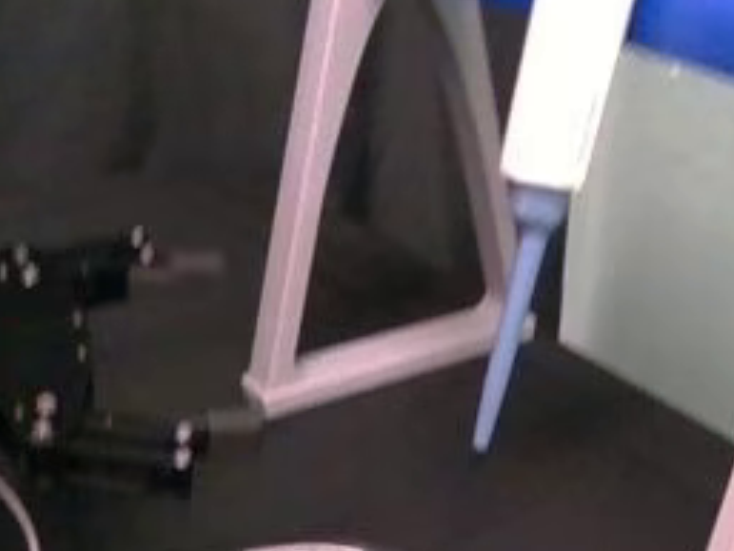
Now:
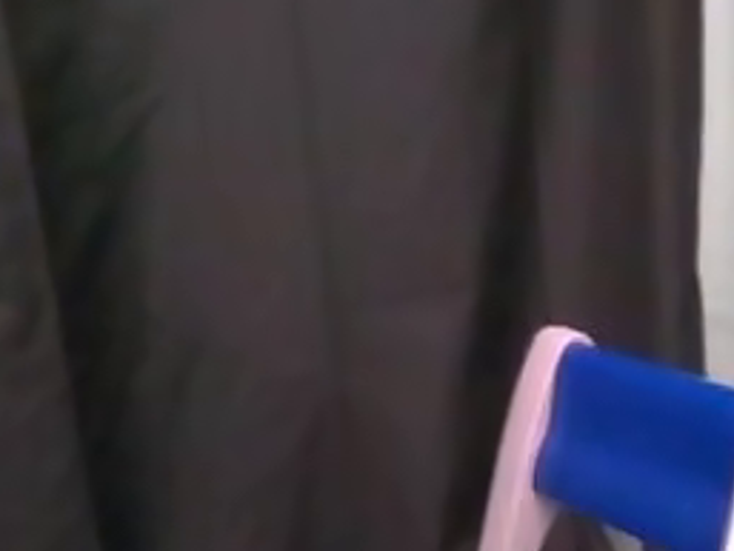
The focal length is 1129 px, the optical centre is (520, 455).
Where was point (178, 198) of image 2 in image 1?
out of view
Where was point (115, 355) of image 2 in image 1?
out of view
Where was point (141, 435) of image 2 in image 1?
out of view
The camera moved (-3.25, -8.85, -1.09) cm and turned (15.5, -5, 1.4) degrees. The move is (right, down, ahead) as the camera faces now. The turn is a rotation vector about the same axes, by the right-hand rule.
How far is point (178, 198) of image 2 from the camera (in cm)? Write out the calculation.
Same point in image 1: out of view, so can't triangulate
Estimated depth ≈ 74.2 cm
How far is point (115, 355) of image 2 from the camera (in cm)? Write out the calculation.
Same point in image 1: out of view, so can't triangulate
Estimated depth ≈ 75.4 cm
